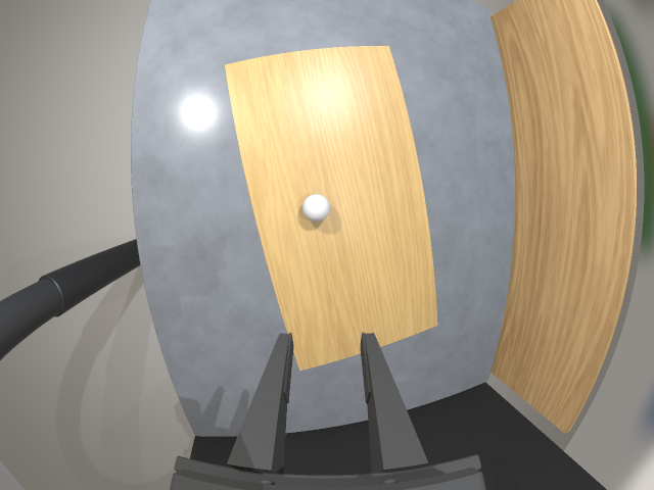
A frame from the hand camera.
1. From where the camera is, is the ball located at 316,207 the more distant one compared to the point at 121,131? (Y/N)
N
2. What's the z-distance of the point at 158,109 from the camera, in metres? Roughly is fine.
0.36
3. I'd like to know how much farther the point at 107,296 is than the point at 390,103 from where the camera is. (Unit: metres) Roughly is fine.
0.53
